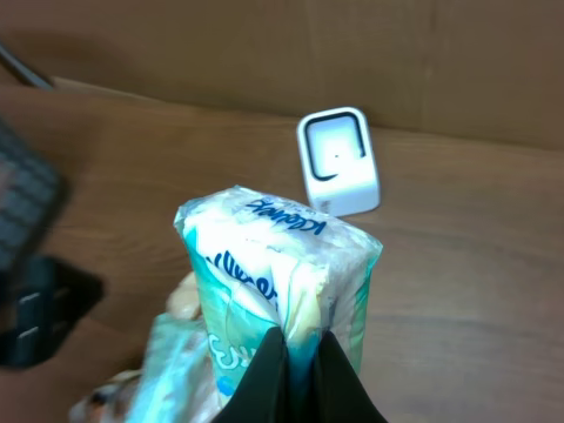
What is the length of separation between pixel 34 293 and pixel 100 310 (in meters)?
0.330

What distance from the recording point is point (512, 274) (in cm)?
43.0

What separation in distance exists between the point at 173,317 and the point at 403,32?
0.426 meters

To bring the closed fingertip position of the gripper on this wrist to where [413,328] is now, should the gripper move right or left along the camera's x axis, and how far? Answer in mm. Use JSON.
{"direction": "right", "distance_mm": 145}

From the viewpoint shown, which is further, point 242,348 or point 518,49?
point 518,49

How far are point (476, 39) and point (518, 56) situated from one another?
51mm

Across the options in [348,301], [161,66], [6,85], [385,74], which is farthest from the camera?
[6,85]

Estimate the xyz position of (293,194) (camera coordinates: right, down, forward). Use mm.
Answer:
(18, -25, 552)

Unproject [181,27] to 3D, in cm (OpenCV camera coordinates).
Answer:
(-13.7, -25.5, 53.6)

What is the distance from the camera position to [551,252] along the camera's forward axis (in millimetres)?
430

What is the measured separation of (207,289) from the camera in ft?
0.370

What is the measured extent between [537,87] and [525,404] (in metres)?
0.347

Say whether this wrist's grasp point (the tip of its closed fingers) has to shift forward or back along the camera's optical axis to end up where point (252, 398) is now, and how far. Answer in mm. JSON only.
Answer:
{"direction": "back", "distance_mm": 32}

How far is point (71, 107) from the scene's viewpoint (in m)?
0.753

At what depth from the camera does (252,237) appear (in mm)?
98

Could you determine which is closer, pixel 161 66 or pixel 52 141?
pixel 161 66

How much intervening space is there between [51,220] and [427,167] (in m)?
0.581

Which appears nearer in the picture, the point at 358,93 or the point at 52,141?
the point at 358,93

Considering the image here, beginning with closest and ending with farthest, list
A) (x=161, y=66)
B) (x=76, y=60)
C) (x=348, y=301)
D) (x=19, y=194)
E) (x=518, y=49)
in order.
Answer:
(x=348, y=301) < (x=518, y=49) < (x=19, y=194) < (x=161, y=66) < (x=76, y=60)

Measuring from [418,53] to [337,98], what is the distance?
0.466 feet

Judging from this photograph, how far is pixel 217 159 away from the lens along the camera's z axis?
614 millimetres

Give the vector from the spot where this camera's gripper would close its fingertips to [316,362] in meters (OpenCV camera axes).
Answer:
(0.000, -0.003, -0.016)

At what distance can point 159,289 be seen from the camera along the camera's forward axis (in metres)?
0.534

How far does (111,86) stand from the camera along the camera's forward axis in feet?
2.435

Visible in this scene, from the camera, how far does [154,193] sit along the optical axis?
61.2 cm

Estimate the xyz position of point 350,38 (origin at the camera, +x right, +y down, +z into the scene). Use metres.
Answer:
(0.083, -0.207, 0.447)

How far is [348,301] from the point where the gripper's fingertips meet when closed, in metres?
0.015
